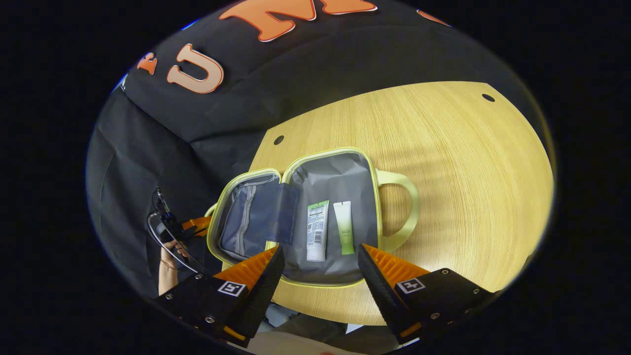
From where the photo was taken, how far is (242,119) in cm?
59.1

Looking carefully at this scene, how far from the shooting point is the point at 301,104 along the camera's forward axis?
56.2 centimetres

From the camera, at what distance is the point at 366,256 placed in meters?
0.119

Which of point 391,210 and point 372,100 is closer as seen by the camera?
point 391,210

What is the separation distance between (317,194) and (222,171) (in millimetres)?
682

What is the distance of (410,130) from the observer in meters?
0.330

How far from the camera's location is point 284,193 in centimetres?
34.4

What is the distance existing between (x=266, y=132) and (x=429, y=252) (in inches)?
31.58

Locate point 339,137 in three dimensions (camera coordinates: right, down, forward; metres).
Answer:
(0.072, -0.150, 0.451)

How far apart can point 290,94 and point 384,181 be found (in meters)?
0.496

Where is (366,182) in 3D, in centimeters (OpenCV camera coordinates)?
(9.8, 0.2, 29.8)

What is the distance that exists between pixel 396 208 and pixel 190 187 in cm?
101.3

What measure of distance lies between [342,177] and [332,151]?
0.073m

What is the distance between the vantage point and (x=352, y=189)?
1.052 ft

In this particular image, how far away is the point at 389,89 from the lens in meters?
0.440

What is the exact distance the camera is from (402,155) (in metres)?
0.316

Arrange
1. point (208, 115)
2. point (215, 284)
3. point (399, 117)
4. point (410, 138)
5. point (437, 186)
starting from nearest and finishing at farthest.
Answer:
1. point (215, 284)
2. point (437, 186)
3. point (410, 138)
4. point (399, 117)
5. point (208, 115)

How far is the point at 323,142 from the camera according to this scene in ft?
1.566

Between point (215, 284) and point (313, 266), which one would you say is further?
point (313, 266)

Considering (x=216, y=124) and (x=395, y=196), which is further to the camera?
(x=216, y=124)

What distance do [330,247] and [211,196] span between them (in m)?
0.933

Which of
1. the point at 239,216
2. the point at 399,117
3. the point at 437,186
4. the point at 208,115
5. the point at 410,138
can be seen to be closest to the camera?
the point at 437,186

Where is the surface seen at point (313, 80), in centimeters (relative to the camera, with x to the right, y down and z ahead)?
(-0.8, -39.3, 44.0)
